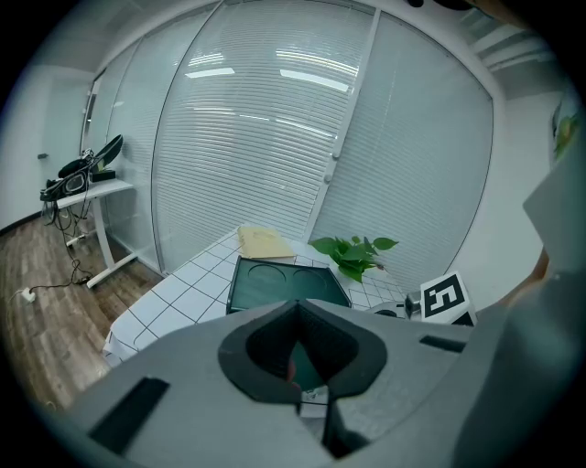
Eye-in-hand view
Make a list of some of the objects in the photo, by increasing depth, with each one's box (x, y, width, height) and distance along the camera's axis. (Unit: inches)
1. dark green tray: [226, 257, 125, 57]; 10.5 in
2. green leafy plant: [309, 236, 89, 46]; 14.0 in
3. yellow folder: [238, 227, 58, 32]; 18.0 in

